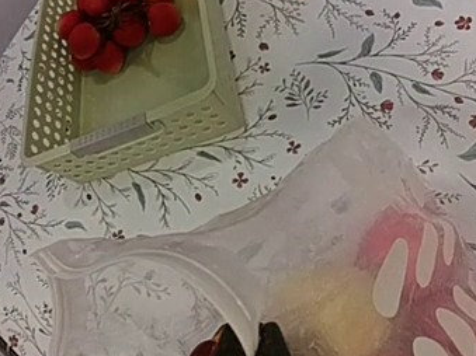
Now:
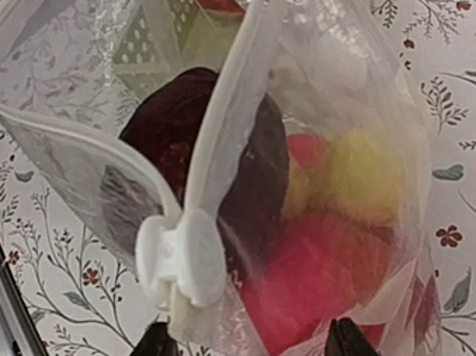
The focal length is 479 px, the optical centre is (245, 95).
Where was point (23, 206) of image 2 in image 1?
[3, 296]
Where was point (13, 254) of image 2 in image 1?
[12, 338]
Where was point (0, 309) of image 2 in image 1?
out of view
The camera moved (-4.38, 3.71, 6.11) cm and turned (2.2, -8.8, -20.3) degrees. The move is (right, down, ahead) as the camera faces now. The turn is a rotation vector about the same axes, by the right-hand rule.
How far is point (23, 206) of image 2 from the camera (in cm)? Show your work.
Match in image 1: (3, 296)
Lens distortion: too large to triangulate
Depth ≈ 42.1 cm
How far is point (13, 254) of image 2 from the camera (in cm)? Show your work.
Match in image 1: (12, 338)
Lens distortion: too large to triangulate
Depth ≈ 38.6 cm
